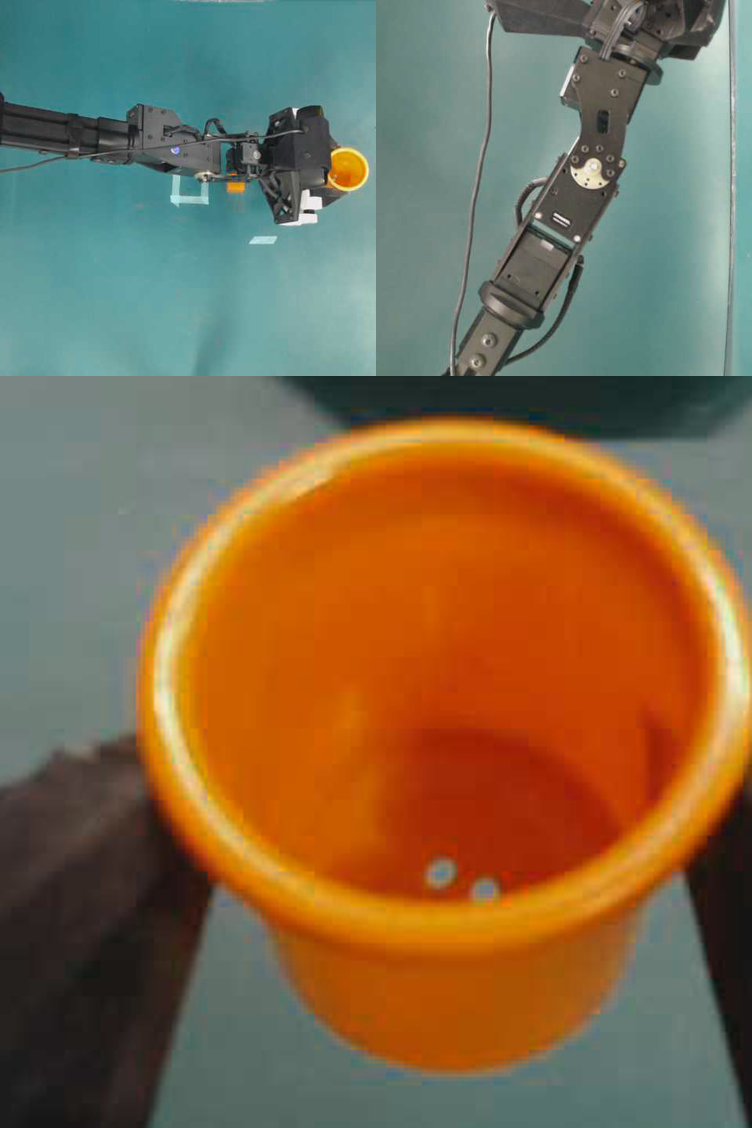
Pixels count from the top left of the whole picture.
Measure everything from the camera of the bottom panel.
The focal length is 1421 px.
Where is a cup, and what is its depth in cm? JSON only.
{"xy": [451, 718], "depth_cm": 16.1}
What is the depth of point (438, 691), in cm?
15.9
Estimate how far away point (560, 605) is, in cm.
14.6
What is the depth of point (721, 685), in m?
0.12
